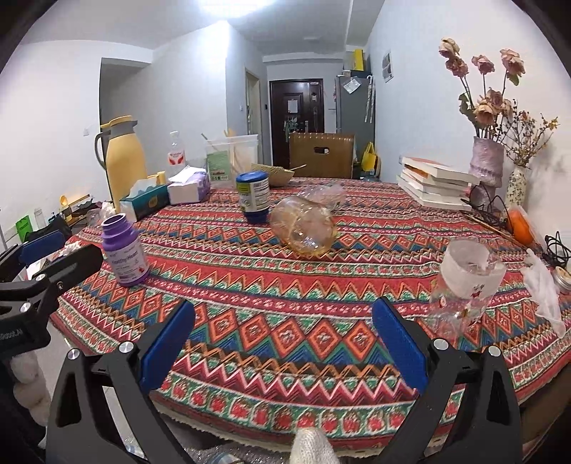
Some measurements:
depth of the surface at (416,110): 123.3 centimetres.
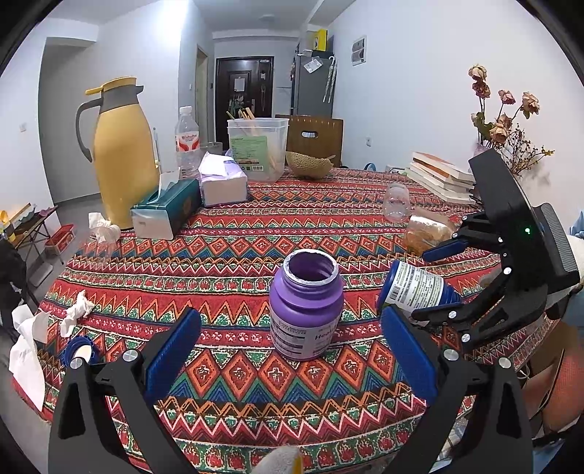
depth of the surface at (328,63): 229.3 centimetres.
